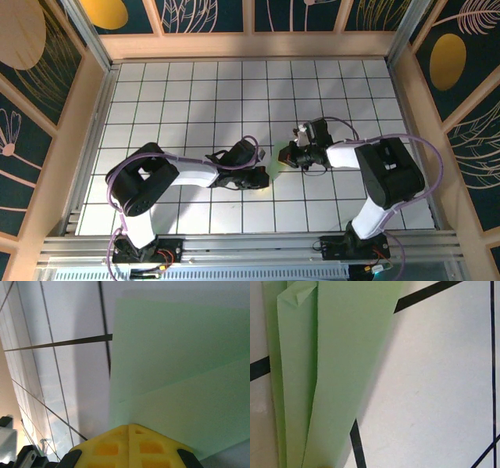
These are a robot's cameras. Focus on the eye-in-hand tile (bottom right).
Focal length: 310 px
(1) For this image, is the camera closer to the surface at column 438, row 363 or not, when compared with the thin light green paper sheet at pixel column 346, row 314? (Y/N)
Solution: N.
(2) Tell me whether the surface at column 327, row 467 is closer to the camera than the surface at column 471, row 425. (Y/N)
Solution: Y.
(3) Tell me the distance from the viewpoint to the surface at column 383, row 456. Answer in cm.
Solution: The surface at column 383, row 456 has a depth from the camera of 11.5 cm.
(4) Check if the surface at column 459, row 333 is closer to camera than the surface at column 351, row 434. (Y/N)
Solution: N.
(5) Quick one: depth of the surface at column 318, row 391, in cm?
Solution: The image puts the surface at column 318, row 391 at a depth of 8.5 cm.
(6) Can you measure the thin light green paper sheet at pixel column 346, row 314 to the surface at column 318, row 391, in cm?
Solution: The distance separating the thin light green paper sheet at pixel column 346, row 314 and the surface at column 318, row 391 is roughly 2.3 cm.
